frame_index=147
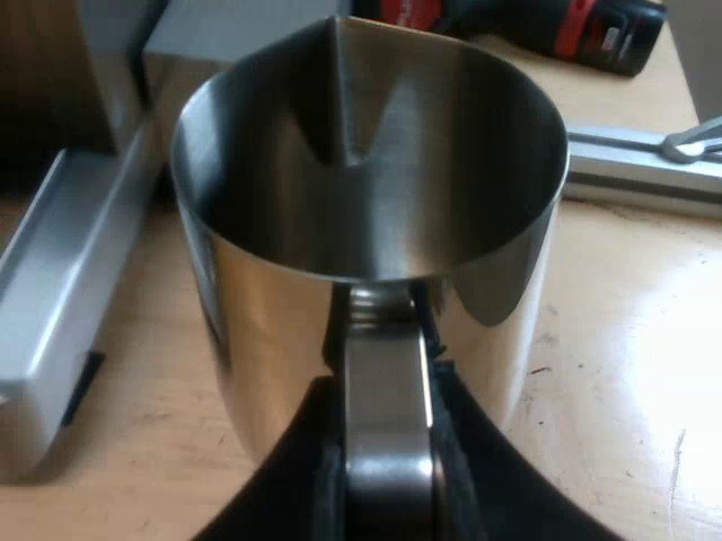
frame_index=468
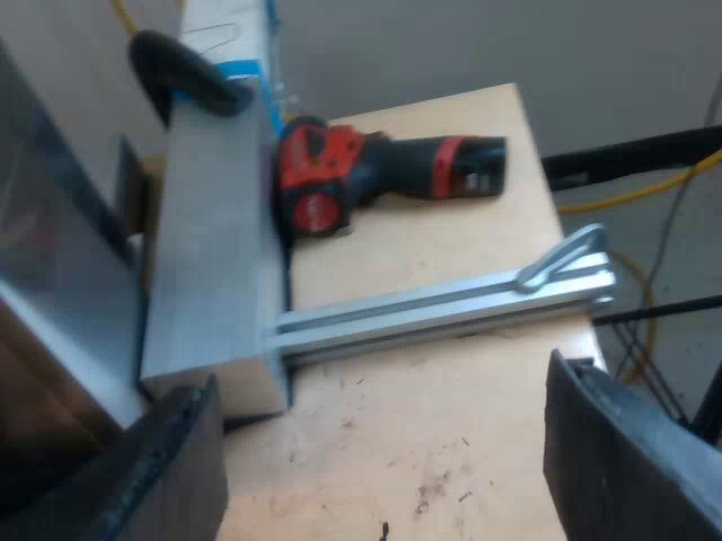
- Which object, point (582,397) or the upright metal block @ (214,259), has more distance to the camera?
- The upright metal block @ (214,259)
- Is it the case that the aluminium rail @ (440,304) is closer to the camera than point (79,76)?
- Yes
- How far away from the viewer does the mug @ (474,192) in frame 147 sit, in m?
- 0.190 metres
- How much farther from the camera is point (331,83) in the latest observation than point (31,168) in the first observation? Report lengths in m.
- 0.812 metres
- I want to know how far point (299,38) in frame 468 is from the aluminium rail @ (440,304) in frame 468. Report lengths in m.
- 0.669 metres
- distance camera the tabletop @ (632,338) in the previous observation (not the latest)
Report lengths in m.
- 0.332 metres
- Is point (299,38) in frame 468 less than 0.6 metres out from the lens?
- No
